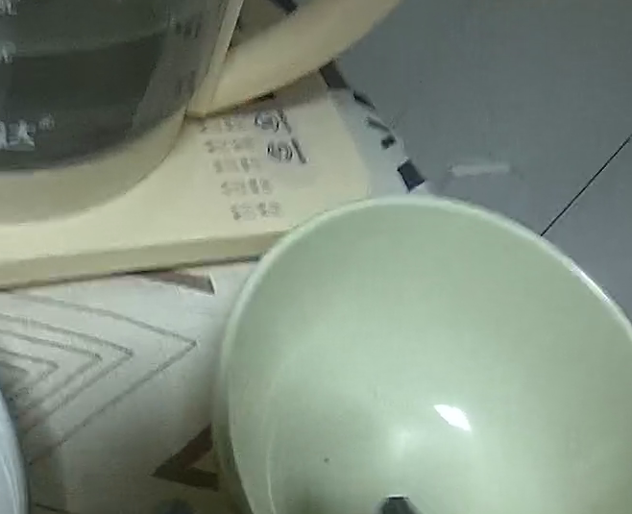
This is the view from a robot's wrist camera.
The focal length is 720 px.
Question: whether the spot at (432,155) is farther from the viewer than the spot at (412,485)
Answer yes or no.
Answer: yes

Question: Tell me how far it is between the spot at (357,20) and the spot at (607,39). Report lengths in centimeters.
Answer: 48.9 centimetres

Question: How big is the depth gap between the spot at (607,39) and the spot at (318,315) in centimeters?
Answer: 41.5 centimetres

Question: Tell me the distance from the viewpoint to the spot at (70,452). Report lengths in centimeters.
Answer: 21.2 centimetres

